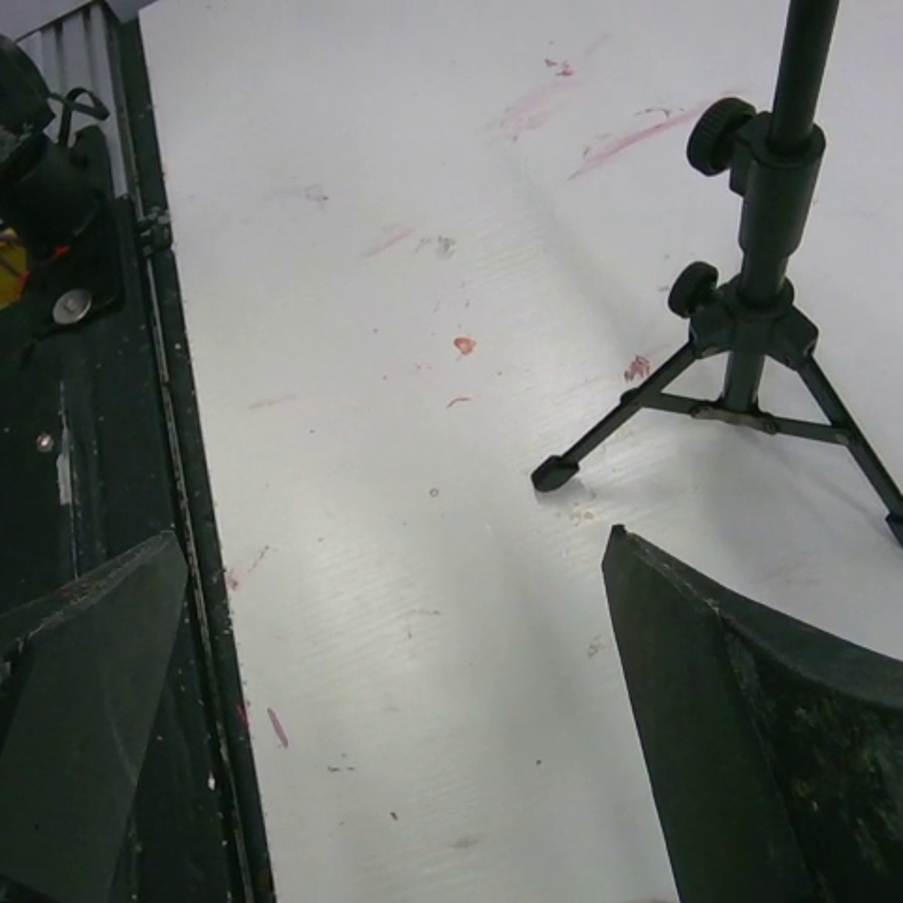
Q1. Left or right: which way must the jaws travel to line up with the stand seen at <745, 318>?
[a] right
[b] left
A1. a

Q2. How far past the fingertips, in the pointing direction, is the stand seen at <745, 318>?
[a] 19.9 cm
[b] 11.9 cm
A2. b

